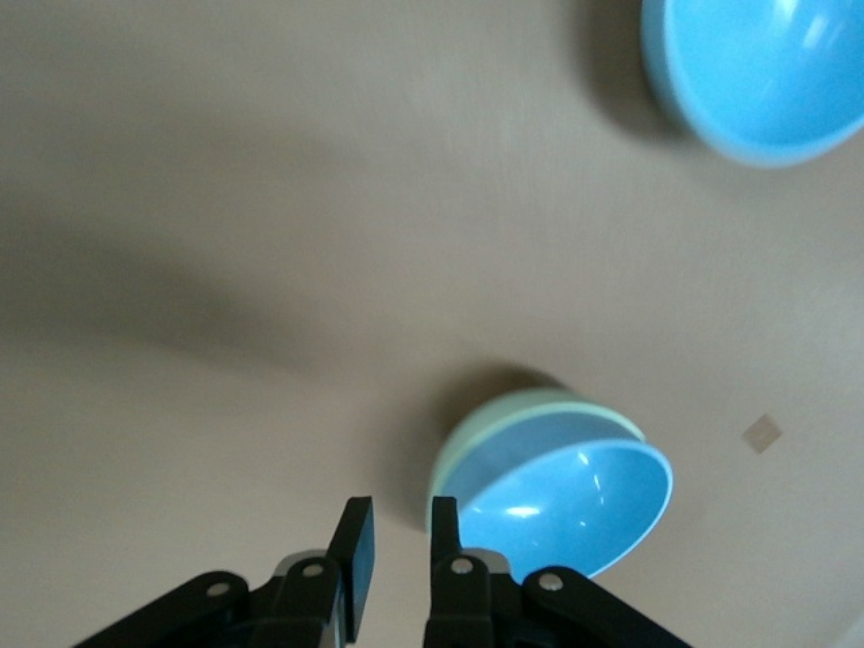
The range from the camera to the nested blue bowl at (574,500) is 33.5 cm.
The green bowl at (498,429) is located 12.0 cm from the end effector's fingertips.
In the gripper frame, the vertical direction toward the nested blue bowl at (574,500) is down.
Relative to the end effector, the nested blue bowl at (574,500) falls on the right.
